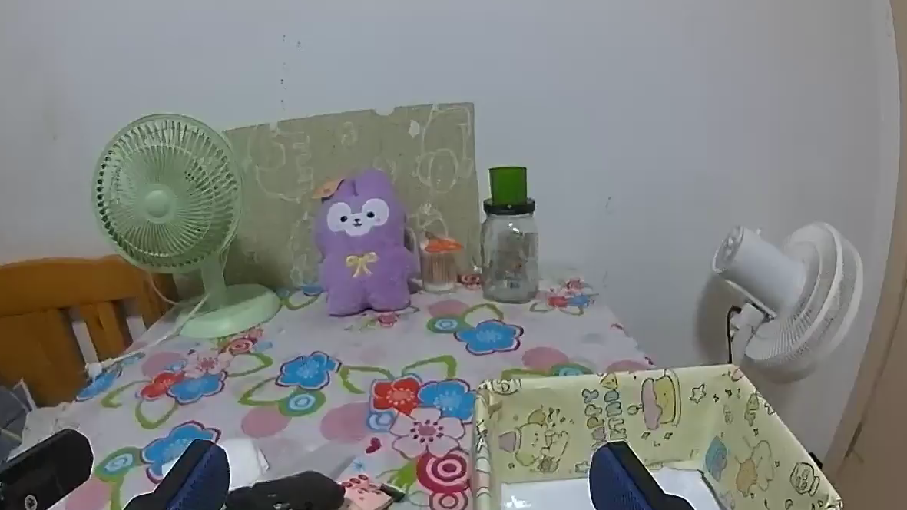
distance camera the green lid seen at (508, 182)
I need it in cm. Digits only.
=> 61.1
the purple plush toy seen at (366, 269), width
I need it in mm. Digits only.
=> 126
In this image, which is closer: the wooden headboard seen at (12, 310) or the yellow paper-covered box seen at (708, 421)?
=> yellow paper-covered box
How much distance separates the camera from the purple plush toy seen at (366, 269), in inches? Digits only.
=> 26.0
